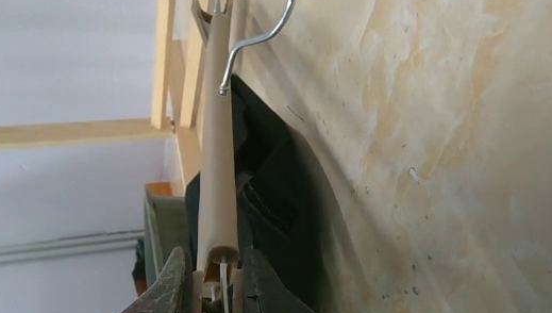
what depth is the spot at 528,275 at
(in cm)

Close to 11 cm.

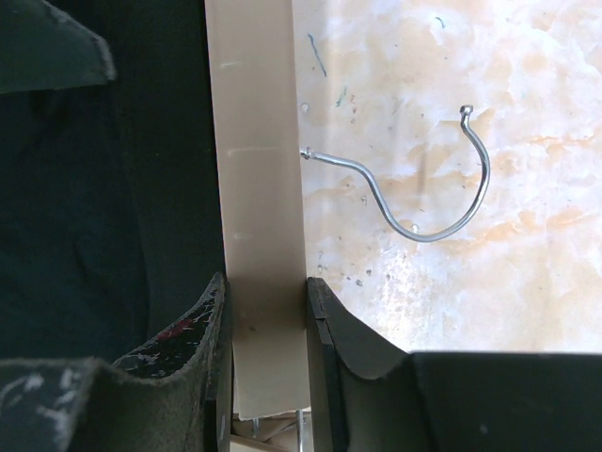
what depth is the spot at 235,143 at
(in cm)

Close to 13 cm.

